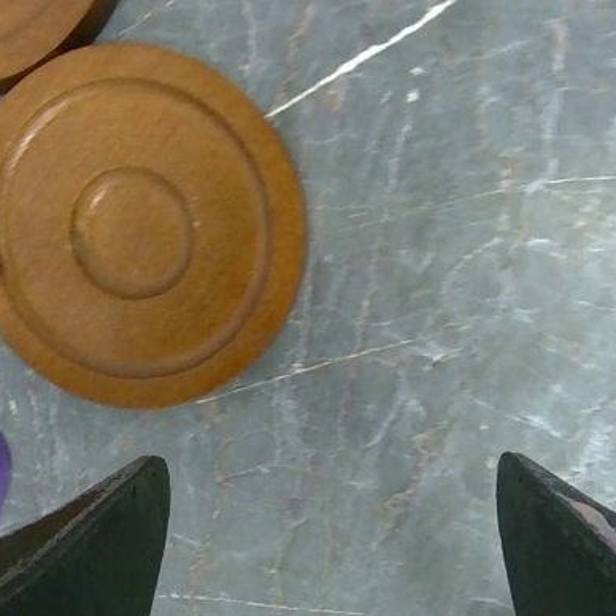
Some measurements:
Q: Would you say the brown coaster at <132, 202> is wider than 20 cm?
A: no
Q: Depth estimate for the brown coaster at <132, 202>, please. [centimeters]
A: about 21.2 cm
